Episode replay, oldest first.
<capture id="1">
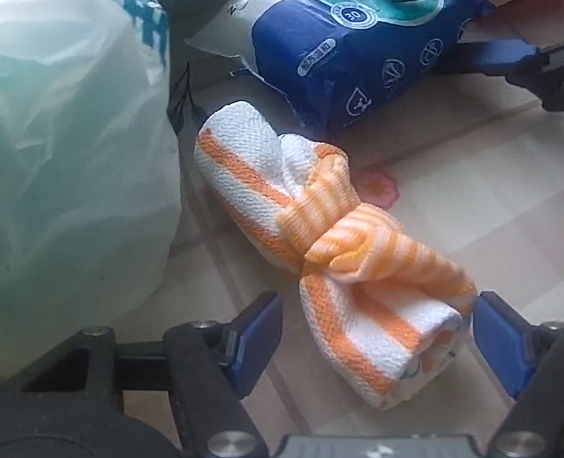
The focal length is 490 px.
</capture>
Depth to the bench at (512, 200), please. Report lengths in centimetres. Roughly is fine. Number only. 22
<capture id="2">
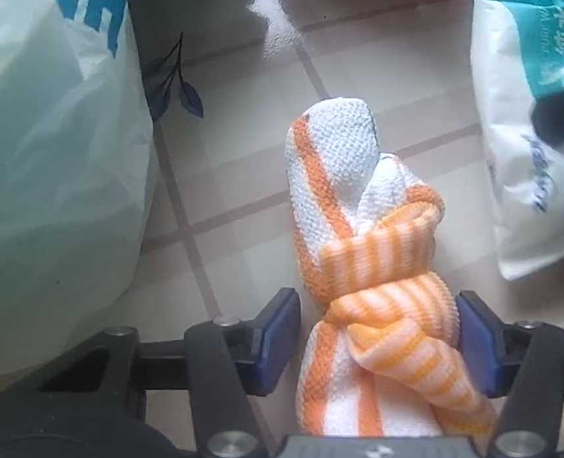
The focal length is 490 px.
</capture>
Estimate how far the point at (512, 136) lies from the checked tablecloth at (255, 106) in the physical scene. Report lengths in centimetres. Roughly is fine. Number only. 11
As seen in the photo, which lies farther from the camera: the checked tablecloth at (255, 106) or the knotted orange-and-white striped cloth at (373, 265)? checked tablecloth
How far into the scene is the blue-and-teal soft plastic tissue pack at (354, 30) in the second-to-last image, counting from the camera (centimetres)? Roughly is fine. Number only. 19
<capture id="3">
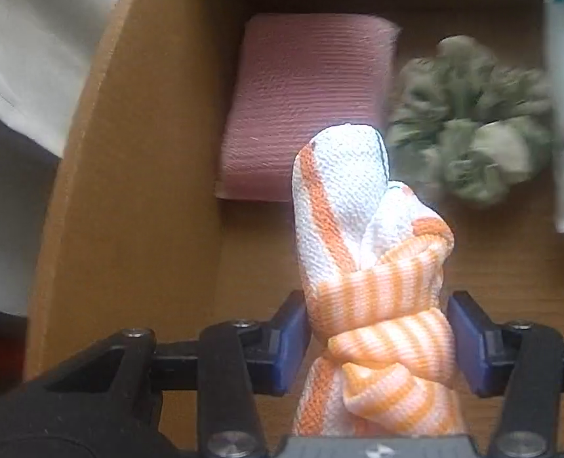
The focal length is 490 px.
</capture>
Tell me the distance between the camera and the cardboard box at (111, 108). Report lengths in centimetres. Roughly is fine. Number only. 17
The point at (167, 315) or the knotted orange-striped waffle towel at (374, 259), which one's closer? knotted orange-striped waffle towel at (374, 259)
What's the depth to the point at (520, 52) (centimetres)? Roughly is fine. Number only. 22
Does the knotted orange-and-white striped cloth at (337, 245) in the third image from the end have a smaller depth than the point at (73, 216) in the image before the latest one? no
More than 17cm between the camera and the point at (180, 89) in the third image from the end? yes
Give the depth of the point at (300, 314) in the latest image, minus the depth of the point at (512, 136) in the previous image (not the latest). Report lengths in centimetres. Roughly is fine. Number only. -3
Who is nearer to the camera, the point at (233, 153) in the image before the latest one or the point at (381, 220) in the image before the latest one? point at (381, 220) in the image before the latest one
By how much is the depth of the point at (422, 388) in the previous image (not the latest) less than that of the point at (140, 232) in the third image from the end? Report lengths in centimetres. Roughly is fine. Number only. 4
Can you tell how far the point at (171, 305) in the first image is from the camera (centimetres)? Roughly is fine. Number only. 20
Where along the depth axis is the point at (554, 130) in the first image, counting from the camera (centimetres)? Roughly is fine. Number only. 23
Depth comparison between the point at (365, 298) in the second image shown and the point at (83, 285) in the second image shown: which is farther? point at (83, 285) in the second image shown
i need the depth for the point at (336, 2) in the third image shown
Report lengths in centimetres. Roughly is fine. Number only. 25
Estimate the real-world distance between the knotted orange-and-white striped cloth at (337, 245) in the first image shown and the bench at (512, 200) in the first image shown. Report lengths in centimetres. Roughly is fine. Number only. 12
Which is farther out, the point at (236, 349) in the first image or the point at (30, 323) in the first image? point at (30, 323) in the first image
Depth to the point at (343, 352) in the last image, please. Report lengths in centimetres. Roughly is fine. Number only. 12
